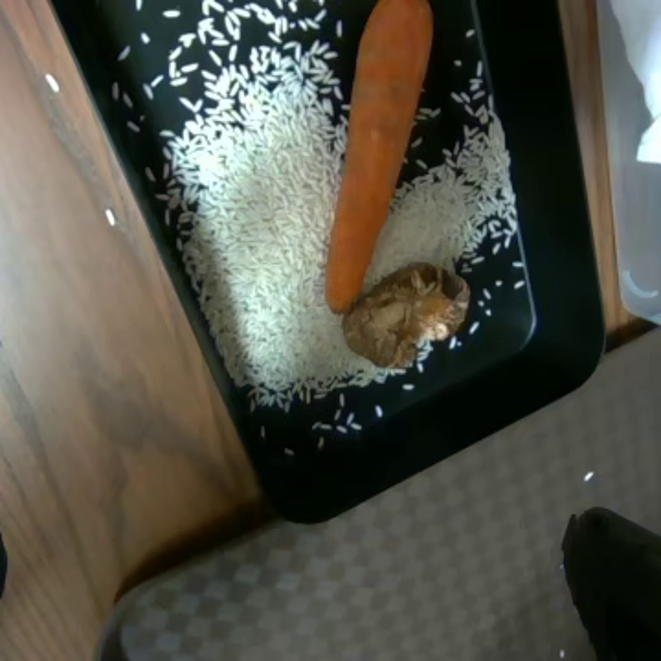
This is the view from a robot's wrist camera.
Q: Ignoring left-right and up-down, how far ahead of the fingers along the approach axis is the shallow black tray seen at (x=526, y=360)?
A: around 218 millimeters
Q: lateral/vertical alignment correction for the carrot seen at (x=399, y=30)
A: right: 44 millimeters / up: 76 millimeters
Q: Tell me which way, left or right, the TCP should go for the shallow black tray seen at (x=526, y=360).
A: right
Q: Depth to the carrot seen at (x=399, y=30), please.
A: around 234 millimeters
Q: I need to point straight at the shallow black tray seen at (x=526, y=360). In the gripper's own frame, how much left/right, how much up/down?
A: right: 132 millimeters / down: 86 millimeters
